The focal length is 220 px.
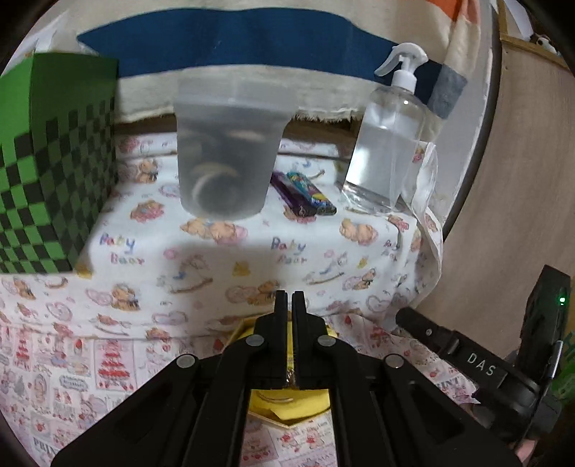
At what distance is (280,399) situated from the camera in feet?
0.495

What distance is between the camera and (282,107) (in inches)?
5.07

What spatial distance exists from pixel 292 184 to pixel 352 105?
0.371ft

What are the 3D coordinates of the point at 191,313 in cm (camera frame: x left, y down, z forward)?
(8.8, 6.8, 18.4)

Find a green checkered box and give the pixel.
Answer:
(54, 161)

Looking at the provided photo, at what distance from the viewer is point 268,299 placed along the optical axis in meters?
0.212

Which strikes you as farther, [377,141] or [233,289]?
[377,141]

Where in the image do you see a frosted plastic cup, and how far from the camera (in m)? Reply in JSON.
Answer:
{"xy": [226, 151], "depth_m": 0.135}

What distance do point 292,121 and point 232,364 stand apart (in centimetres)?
29.4

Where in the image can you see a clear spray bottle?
(390, 143)

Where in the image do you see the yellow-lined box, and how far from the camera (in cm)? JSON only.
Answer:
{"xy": [287, 404], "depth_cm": 14.4}

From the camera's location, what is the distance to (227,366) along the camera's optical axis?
0.202 feet

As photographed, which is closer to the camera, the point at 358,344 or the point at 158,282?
the point at 158,282

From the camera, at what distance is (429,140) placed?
216 mm

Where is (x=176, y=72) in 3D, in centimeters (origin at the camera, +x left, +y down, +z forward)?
(9.9, -15.2, 13.8)

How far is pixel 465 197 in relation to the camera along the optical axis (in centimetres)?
23.2

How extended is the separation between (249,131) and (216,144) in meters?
0.023

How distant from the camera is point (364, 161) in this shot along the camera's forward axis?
9.03 inches

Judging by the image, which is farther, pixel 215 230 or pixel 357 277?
pixel 357 277

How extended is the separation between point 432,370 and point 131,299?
36.4 cm

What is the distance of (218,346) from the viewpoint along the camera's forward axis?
0.212m
